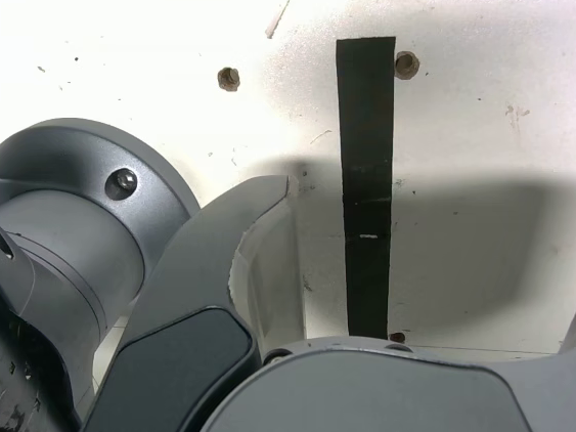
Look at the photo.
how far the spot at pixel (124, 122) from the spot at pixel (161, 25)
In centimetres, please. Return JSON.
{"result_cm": 4.3}

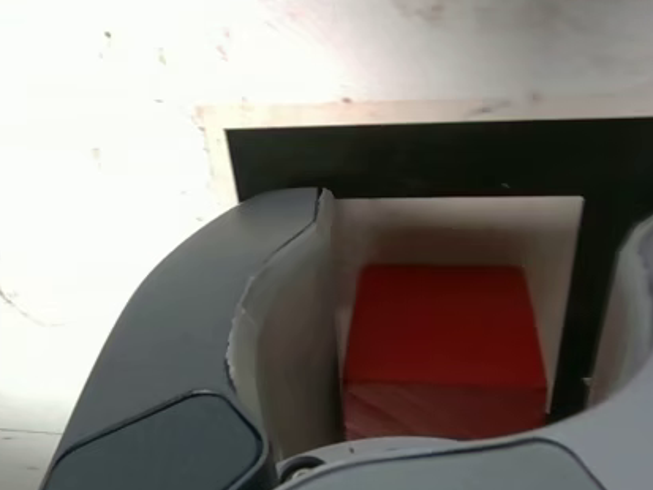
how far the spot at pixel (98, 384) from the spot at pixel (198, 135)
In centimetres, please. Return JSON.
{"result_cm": 7.6}

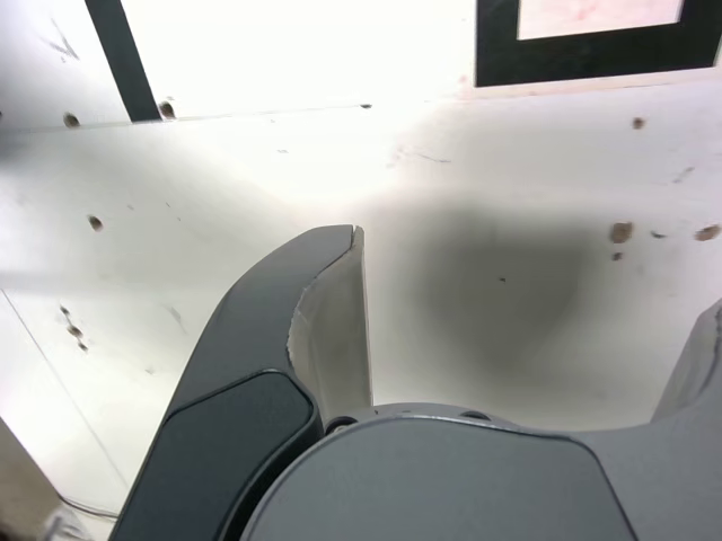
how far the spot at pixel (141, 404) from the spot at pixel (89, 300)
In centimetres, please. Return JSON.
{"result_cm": 11.5}

